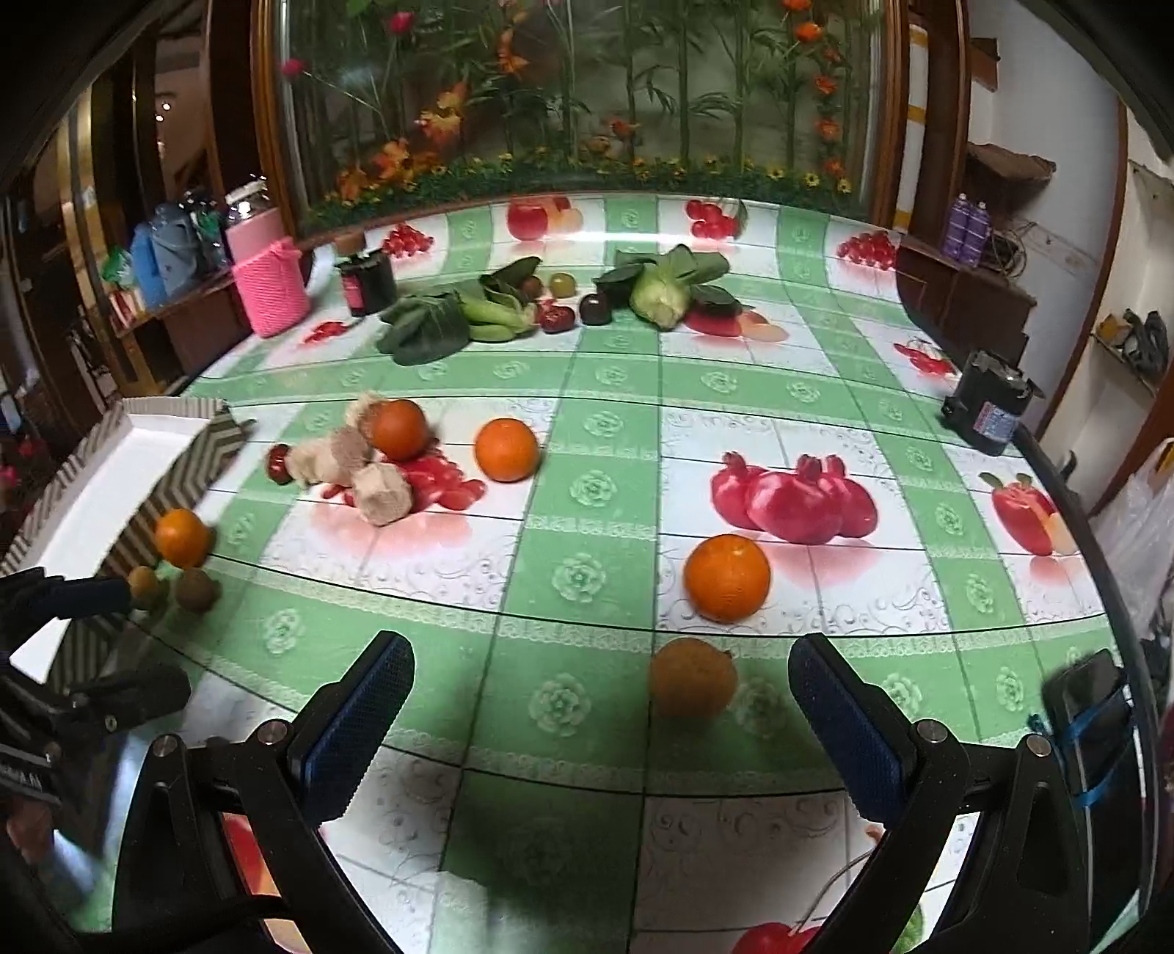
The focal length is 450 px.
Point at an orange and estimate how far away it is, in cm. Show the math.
Location: (727, 571)
Opposite edges: (708, 539), (747, 617)
Apparent size = √((747 − 708)² + (617 − 539)²) = 87 px
True size ≈ 3.1 cm
Distance = focal length × true size / apparent size = 450 × 3.1 / 87 = 16.0 cm
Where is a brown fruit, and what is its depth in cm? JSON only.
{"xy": [401, 432], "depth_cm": 21.1}
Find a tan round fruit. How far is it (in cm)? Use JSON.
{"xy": [690, 677], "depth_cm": 12.7}
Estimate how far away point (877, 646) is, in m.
0.149
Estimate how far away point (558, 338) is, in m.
0.323
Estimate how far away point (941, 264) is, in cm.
86.8
